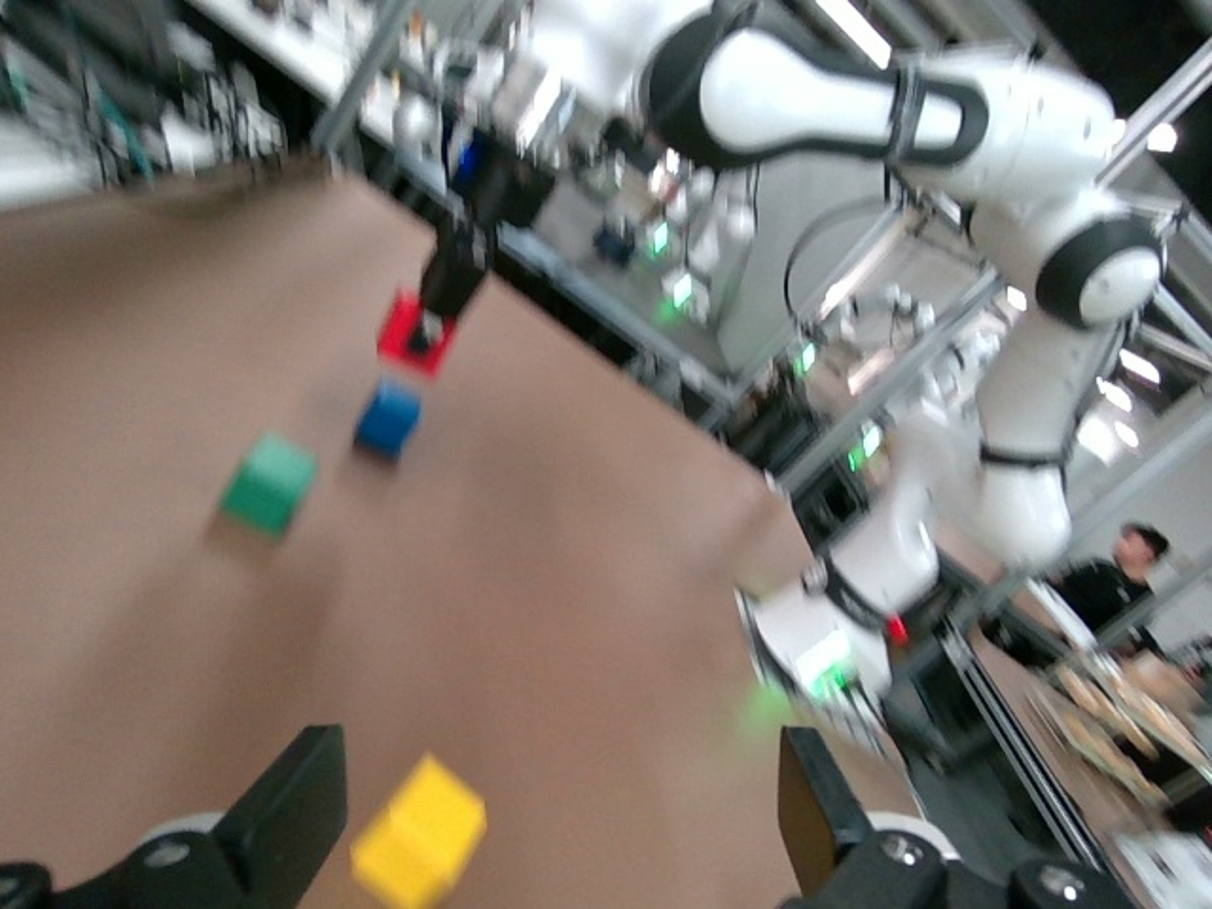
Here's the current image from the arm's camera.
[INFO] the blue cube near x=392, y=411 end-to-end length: 7.1 centimeters
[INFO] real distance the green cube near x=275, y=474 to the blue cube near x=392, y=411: 18.8 centimeters
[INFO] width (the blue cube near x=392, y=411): 4.8 centimeters
